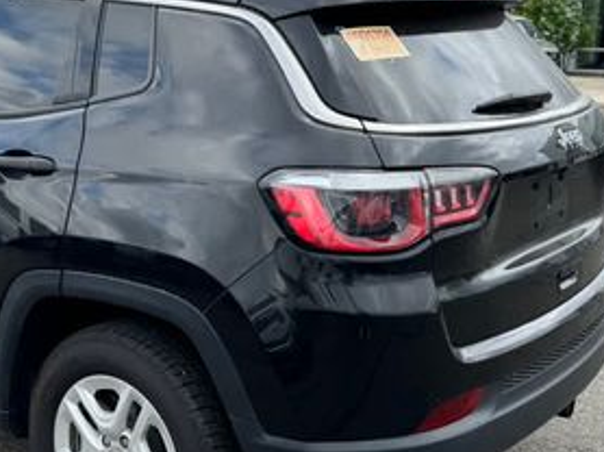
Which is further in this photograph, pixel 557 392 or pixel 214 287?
pixel 557 392

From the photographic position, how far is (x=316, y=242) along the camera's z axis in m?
2.53

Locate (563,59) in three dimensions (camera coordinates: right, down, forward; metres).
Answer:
(5.84, -3.75, 24.33)

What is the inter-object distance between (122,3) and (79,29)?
17 cm

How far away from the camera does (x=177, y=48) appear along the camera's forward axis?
112 inches

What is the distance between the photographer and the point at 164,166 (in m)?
2.72

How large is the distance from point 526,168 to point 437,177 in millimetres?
409

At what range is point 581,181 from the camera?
3288 millimetres

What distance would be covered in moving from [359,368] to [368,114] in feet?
2.06

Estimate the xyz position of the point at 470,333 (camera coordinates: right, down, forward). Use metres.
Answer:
(0.42, 0.27, 2.75)

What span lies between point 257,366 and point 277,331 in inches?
4.3

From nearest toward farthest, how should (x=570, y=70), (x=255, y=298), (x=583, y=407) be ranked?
(x=255, y=298) → (x=583, y=407) → (x=570, y=70)

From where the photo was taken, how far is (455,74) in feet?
9.86

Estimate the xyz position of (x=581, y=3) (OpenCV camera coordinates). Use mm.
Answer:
(6213, -5009, 24296)

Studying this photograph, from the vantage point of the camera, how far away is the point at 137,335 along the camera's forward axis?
2.81 metres

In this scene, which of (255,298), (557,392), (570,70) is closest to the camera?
(255,298)

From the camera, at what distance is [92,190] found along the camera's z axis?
281cm

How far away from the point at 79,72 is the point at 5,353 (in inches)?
33.6

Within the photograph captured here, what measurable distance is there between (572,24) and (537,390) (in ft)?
71.7

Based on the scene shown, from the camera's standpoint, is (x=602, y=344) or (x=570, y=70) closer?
(x=602, y=344)

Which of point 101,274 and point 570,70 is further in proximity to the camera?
point 570,70

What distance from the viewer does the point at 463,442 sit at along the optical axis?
276 cm

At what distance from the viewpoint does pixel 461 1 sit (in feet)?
10.6
